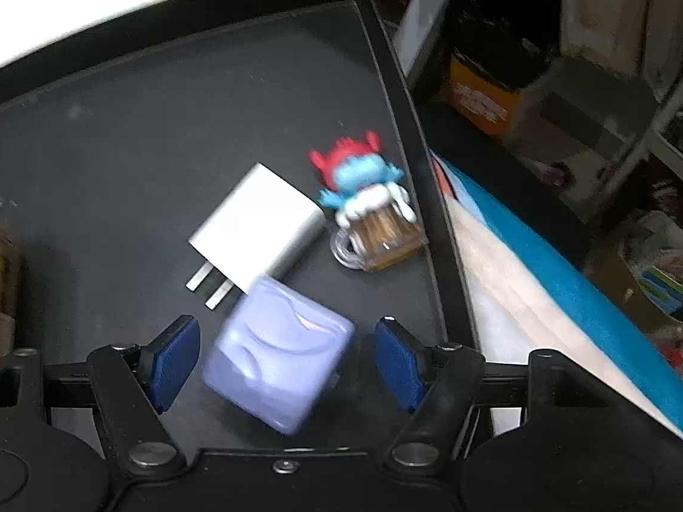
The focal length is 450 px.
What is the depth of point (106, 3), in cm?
32.0
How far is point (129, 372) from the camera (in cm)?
8.2
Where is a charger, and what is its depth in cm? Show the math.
Location: (264, 223)
Endpoints: (213, 212), (282, 273)
Apparent size = √((282 − 213)² + (273 − 212)²) = 92 px
True size ≈ 3.9 cm
Depth = focal length × true size ÷ apparent size = 450 × 3.9 ÷ 92 = 19.1 cm
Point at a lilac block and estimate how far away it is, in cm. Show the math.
Location: (273, 356)
Endpoints: (224, 325), (326, 382)
Apparent size = √((326 − 224)² + (382 − 325)²) = 117 px
True size ≈ 3.9 cm
Depth = focal length × true size ÷ apparent size = 450 × 3.9 ÷ 117 = 15.0 cm
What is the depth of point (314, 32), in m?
0.244
